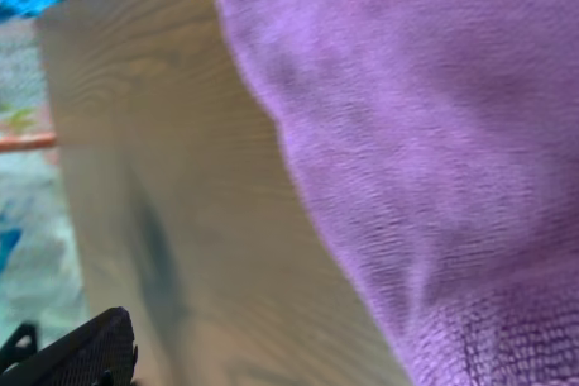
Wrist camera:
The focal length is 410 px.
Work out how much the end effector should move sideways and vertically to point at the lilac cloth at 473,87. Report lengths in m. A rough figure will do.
Shift it 0.05 m right and 0.05 m up.
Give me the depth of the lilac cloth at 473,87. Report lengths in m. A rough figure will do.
It's roughly 0.11 m from the lens.
